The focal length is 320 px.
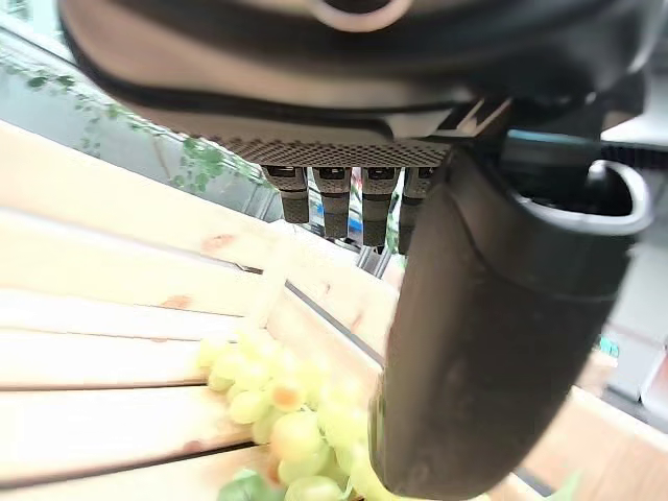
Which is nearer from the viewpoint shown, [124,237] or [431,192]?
[431,192]

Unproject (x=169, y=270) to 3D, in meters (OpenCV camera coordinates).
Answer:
(-0.206, 0.011, 0.360)

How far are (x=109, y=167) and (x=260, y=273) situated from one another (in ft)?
0.66

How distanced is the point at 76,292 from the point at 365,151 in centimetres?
35.9

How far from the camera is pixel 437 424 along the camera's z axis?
6.7 centimetres

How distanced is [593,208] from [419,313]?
1.42 inches

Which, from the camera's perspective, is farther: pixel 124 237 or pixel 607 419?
pixel 124 237

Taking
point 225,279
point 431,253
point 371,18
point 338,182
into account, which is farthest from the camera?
point 225,279

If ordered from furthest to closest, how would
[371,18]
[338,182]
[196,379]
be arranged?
1. [196,379]
2. [338,182]
3. [371,18]

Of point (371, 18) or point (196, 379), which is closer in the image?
point (371, 18)

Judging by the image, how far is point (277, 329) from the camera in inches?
16.62

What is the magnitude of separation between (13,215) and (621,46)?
386 millimetres

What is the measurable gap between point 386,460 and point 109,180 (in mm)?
346

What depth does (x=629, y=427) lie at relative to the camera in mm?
173

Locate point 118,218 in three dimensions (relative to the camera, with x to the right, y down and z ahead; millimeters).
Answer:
(-230, -42, 315)

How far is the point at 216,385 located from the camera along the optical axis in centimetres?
25.8

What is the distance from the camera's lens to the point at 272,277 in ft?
1.44

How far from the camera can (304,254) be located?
0.42m

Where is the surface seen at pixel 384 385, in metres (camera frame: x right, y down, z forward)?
(0.008, 0.031, 0.079)

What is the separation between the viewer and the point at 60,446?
0.15m

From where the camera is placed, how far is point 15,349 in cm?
21.4

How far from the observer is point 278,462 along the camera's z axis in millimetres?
200

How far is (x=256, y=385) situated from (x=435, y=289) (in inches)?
8.38
